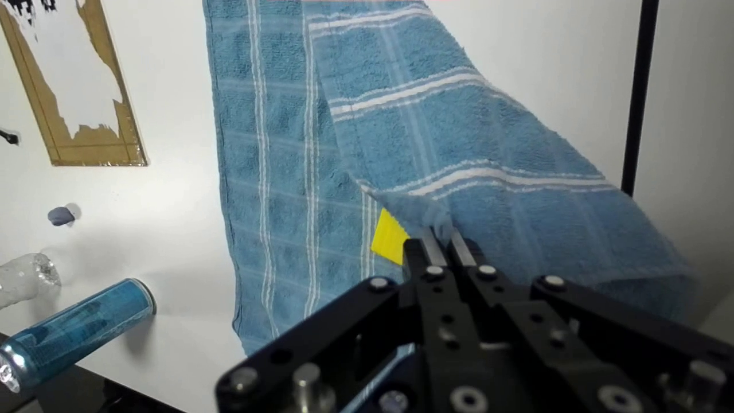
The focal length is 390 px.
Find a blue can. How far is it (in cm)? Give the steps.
Location: (81, 333)
Edge pixels: (59, 311), (87, 356)
Size in the image = sqrt((87 - 59)^2 + (356 - 311)^2) = 53 px
Physical size ≈ 6.5 cm
Distance from the camera = focal length * physical size / size in the image = 390 * 6.5 / 53 = 47.8 cm
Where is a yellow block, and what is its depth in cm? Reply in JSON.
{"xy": [388, 237], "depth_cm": 28.5}
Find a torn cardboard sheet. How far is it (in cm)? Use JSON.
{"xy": [97, 150], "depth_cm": 50.1}
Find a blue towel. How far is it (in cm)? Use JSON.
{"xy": [258, 143], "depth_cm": 37.9}
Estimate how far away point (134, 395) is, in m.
0.930
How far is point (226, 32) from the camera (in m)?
0.352
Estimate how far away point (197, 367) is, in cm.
56.7
